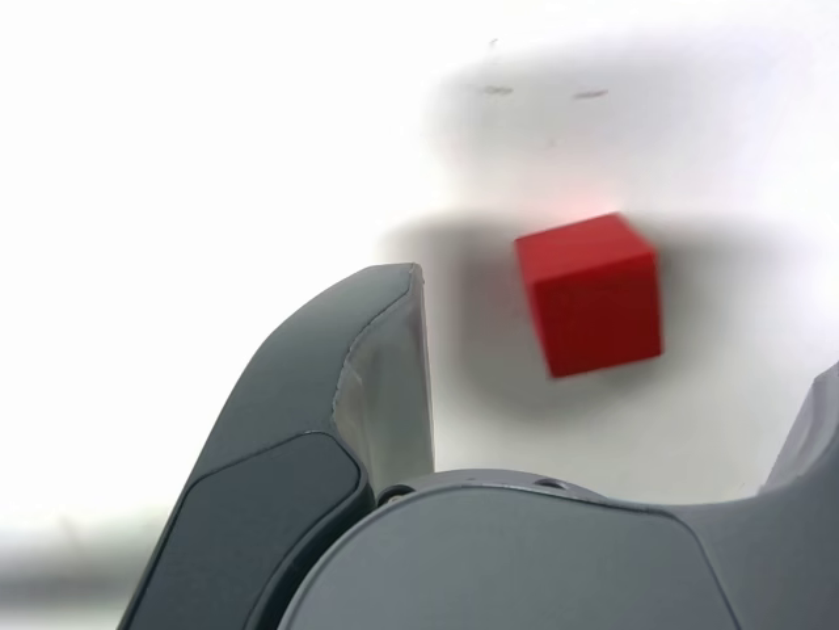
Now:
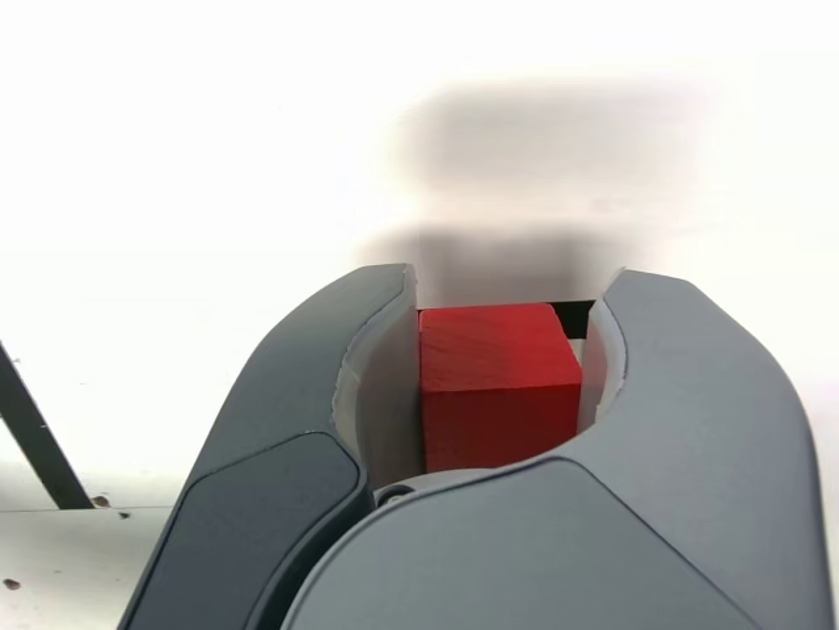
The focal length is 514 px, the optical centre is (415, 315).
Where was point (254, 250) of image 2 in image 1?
[92, 480]
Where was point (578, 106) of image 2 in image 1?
hidden
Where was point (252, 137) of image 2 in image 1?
[74, 417]
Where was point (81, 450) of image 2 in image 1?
out of view
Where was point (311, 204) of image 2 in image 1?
[125, 454]
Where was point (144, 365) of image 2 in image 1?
[25, 550]
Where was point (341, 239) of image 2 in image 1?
[152, 474]
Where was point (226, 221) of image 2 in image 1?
[67, 464]
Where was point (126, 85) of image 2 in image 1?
out of view
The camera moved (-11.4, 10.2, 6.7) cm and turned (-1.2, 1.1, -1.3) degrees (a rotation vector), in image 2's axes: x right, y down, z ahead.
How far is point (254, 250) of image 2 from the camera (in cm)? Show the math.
Same point in image 1: (92, 480)
Lens distortion: small
With the camera's turn undone = (92, 480) rotated by (1.2, -1.1, 1.3) degrees = (77, 463)
Disparity in y = 463 − 250 = 213 px
Pixels from centre = 463 − 315 = 148 px
Depth = (focal length × move down − pixels from centre × move ahead) ÷ disparity = (514 × 10.2 − 148 × 6.7) ÷ 213 = (5242.8 − 991.6) ÷ 213 = 4251.2 ÷ 213 = 20.0 cm
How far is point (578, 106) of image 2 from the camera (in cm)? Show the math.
Same point in image 1: hidden, so can't triangulate
Estimated depth ≈ 16.9 cm
